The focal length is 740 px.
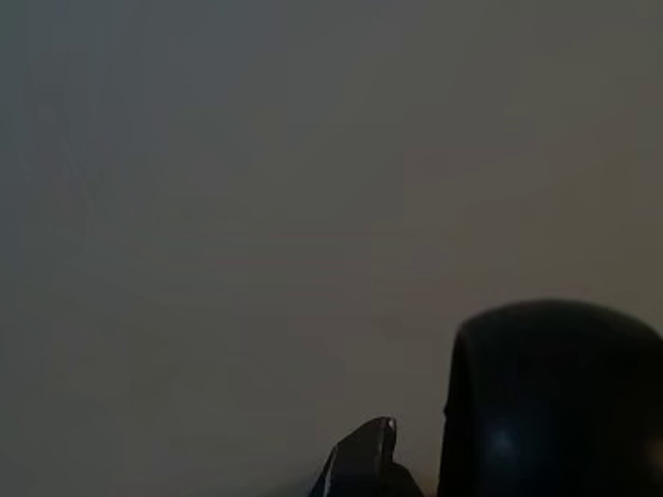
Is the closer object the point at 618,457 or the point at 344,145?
the point at 618,457

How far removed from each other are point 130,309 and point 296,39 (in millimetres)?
202

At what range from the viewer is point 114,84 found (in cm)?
39.9

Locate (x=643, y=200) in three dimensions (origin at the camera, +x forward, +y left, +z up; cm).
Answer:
(48.1, -20.8, 3.3)

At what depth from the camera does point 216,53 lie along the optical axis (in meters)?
0.395

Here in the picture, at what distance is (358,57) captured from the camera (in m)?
0.405

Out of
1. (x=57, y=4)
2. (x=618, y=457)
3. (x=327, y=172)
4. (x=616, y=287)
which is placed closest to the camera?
(x=618, y=457)

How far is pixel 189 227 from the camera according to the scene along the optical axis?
1.478 feet

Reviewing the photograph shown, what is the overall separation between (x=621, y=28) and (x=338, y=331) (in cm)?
26.1

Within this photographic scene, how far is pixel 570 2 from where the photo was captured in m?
0.401

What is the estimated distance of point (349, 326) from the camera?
507 mm

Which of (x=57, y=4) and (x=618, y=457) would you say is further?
(x=57, y=4)

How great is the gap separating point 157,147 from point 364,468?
1.168 feet

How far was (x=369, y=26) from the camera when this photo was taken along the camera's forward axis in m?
0.396

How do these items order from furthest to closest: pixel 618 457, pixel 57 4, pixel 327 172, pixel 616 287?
1. pixel 616 287
2. pixel 327 172
3. pixel 57 4
4. pixel 618 457

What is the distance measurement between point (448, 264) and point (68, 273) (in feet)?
0.778

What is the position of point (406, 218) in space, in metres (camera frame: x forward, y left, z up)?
(0.464, -0.046, 0.019)

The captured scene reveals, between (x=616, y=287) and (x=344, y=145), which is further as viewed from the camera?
(x=616, y=287)

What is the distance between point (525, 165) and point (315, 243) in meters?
0.140

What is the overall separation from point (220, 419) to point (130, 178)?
20.2 centimetres

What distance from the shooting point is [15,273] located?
0.455 metres

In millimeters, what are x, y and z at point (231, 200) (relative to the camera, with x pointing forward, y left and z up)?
(444, 59, 28)

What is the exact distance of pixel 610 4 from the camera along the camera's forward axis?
1.326 feet
